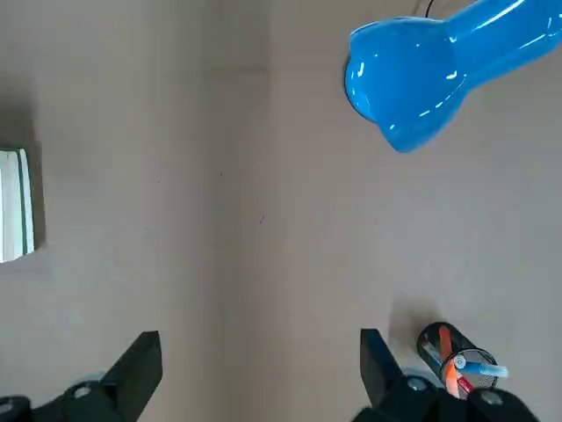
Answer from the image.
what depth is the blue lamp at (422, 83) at 23.6 centimetres.
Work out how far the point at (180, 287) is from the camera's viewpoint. 57.8 centimetres.
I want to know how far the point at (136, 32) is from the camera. 52.7 centimetres.
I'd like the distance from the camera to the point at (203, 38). 53.0 centimetres.
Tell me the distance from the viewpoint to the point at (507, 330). 60.1 centimetres.
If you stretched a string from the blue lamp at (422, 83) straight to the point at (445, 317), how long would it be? 49.1 centimetres.
